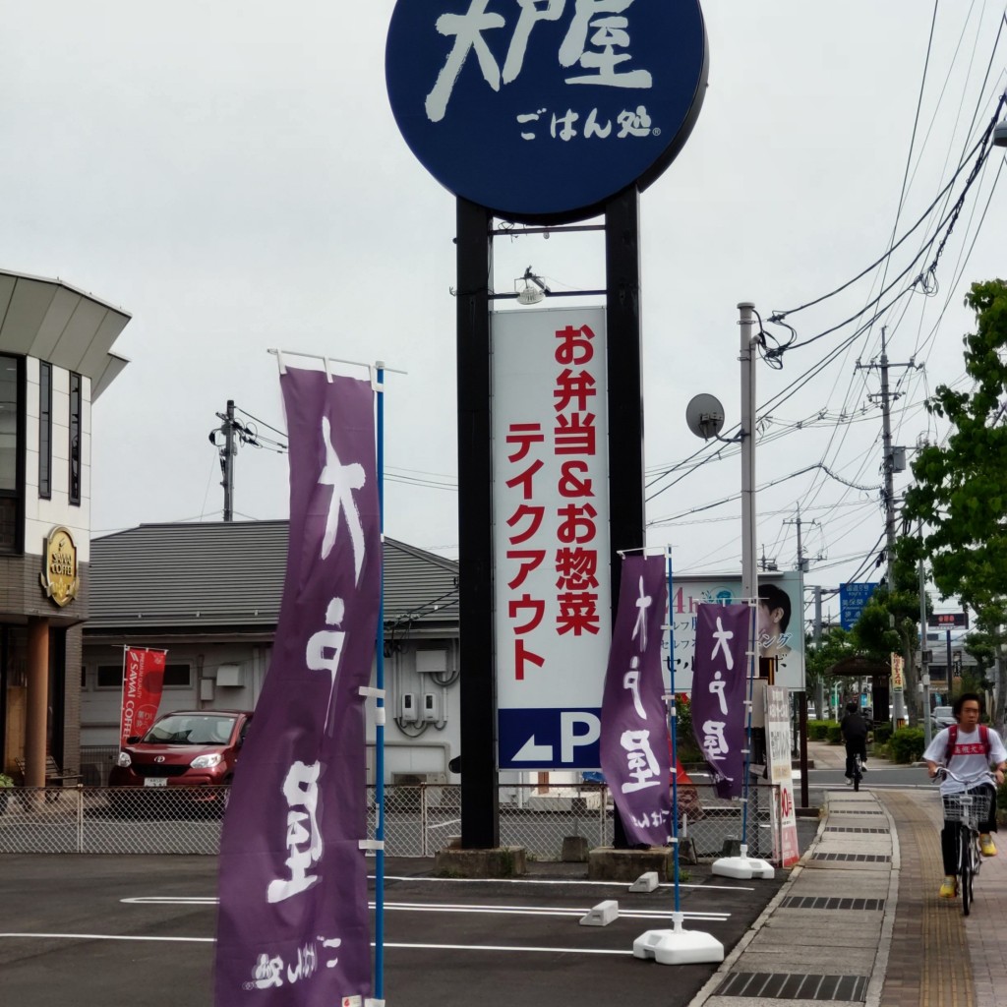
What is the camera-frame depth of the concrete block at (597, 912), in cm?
1112.5
